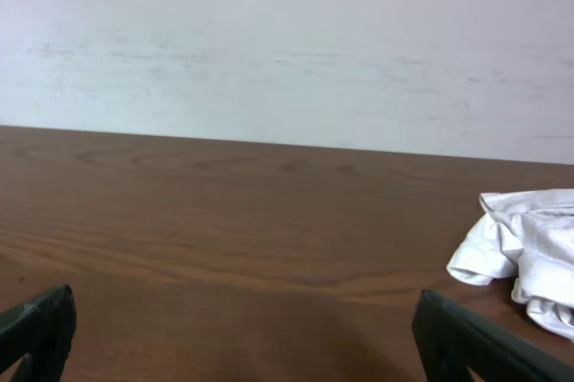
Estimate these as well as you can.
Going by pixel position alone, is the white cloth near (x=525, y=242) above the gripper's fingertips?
Yes
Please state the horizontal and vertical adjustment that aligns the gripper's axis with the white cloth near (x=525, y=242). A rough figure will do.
26 centimeters to the right, then 11 centimeters down
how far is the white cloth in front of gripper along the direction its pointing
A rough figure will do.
Around 20 centimeters
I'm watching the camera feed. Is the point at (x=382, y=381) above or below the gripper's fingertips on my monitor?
Below
